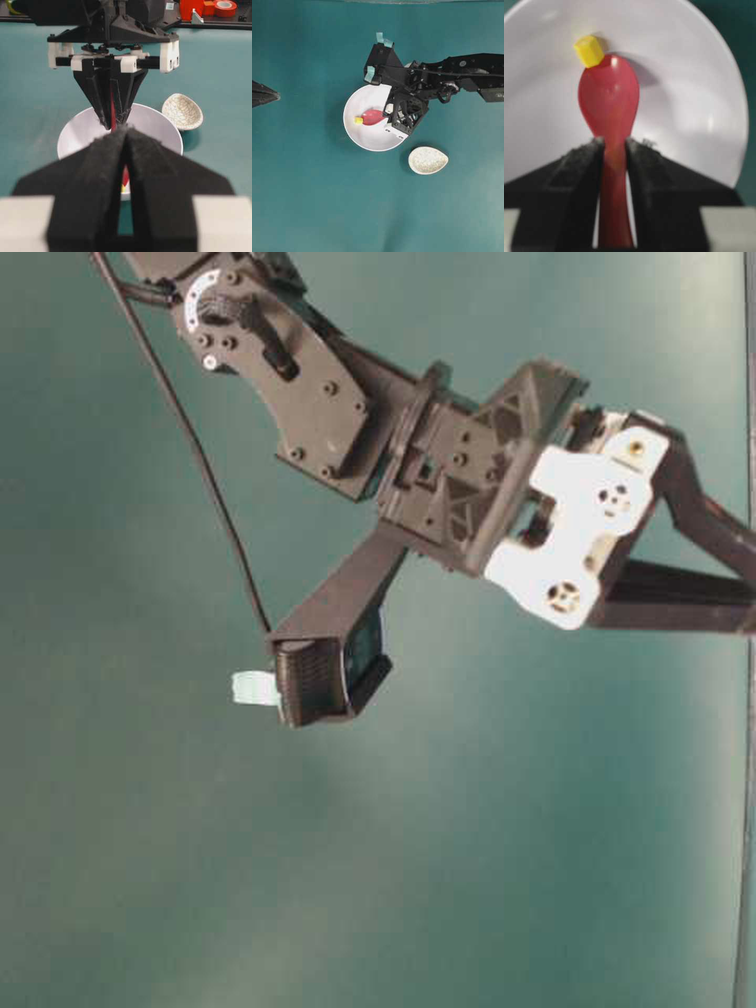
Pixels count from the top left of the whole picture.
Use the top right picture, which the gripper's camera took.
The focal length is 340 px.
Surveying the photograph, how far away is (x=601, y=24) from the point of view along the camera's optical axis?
207 millimetres

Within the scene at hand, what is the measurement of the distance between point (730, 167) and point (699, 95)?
4.9 centimetres

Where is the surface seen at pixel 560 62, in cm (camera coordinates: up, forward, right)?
(4.1, 22.0, -4.5)

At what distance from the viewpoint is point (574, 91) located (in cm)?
22.9

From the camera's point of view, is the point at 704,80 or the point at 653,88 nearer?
the point at 704,80

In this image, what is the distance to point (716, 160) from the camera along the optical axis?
0.190 m

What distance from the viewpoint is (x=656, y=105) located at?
226 millimetres

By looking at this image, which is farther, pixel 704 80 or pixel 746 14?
pixel 746 14

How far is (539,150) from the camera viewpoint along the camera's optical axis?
8.65 inches

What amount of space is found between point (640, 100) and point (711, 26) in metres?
0.077

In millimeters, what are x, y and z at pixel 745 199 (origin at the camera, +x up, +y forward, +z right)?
(-50, 233, 78)

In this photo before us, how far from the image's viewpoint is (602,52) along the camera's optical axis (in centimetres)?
20.6

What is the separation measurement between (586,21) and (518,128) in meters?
0.078

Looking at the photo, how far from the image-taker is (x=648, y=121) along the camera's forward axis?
22.7cm

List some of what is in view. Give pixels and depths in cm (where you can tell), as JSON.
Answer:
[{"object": "spoon", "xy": [609, 99]}, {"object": "bowl", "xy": [689, 94], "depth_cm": 21.2}, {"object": "yellow hexagonal prism block", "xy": [589, 51], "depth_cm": 19.8}]

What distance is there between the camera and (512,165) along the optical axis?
20.6 centimetres

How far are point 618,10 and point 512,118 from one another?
92 mm
